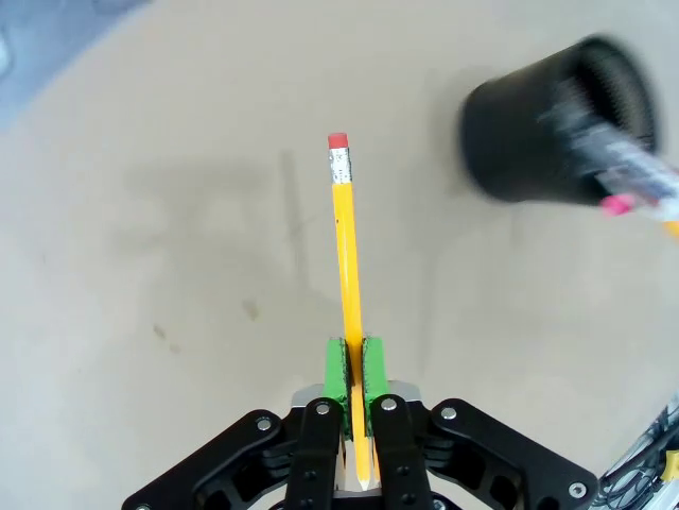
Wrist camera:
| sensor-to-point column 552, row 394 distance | 279 millimeters |
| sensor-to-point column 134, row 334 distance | 210 millimeters |
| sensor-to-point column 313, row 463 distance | 84 millimeters |
